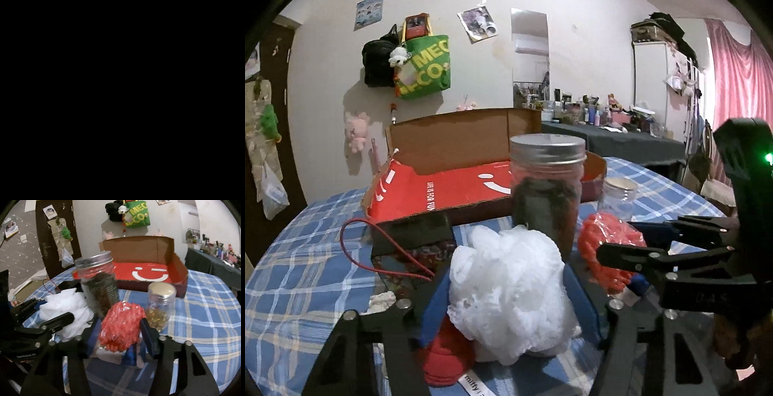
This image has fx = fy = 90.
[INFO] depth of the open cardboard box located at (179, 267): 9.1 inches
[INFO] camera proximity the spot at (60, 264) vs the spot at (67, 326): the spot at (67, 326)
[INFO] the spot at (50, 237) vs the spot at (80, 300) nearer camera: the spot at (80, 300)
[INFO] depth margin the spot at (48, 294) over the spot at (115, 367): 8.4 inches
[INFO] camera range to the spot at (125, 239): 15.5 inches
